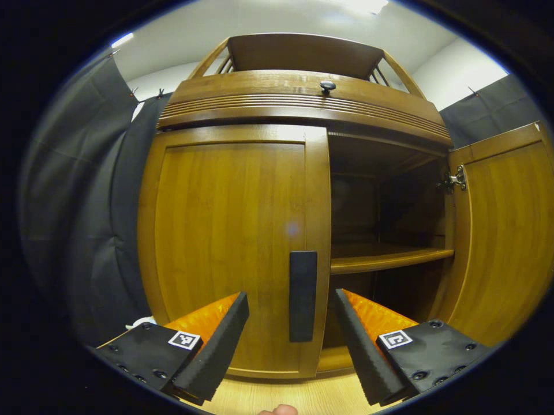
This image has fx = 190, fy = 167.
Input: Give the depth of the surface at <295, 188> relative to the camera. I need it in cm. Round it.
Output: 23 cm.
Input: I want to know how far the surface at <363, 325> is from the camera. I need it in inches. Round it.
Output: 3 in.
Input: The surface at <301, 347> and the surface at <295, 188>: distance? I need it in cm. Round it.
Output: 29 cm.
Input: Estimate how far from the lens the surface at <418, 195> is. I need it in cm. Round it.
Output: 36 cm.
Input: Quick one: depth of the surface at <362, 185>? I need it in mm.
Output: 595 mm.
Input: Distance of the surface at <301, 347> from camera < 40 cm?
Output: Yes.
